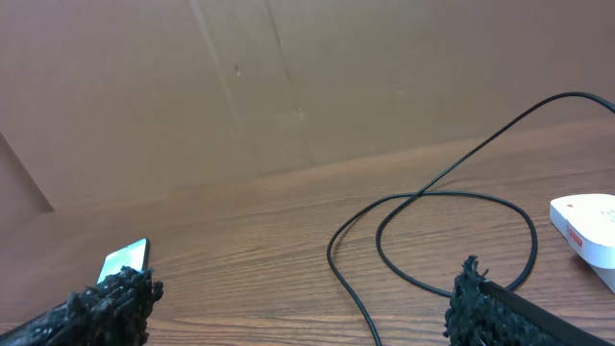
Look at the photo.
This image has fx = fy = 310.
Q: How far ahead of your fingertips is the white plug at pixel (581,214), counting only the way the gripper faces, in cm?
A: 17.6
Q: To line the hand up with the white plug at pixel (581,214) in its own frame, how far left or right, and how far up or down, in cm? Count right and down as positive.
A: +25.8, +8.5
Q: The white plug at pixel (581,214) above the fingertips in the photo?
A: yes
